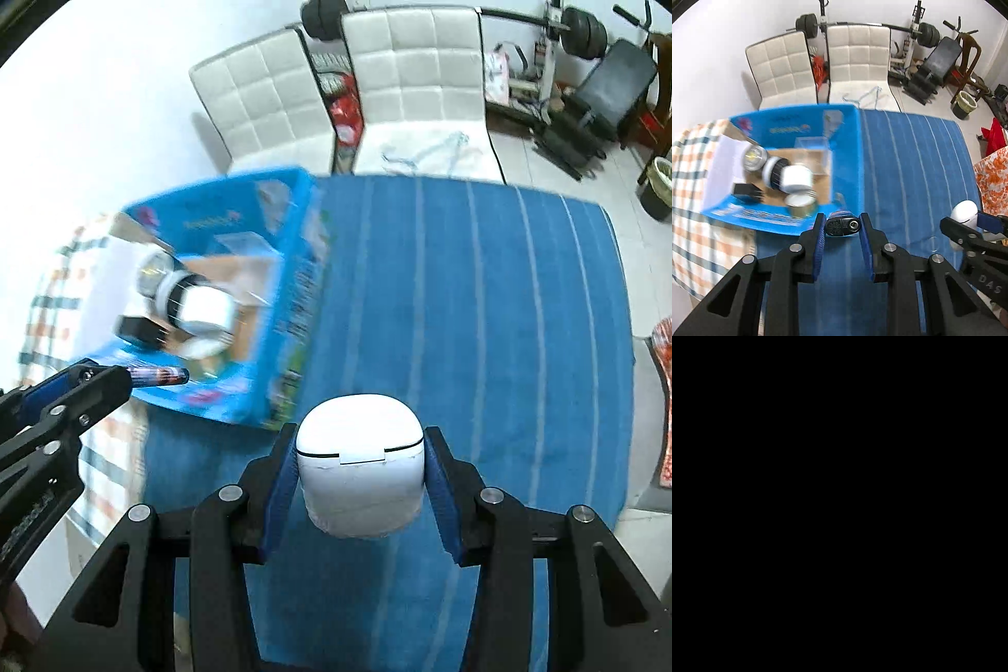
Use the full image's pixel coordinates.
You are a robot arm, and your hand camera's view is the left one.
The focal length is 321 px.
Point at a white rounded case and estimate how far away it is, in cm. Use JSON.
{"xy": [361, 465], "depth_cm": 9.8}
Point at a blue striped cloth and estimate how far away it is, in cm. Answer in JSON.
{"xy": [467, 310], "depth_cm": 32.0}
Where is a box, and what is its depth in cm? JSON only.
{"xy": [301, 289], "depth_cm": 29.8}
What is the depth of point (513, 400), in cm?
28.8
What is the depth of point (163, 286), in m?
0.34
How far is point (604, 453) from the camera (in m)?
0.25
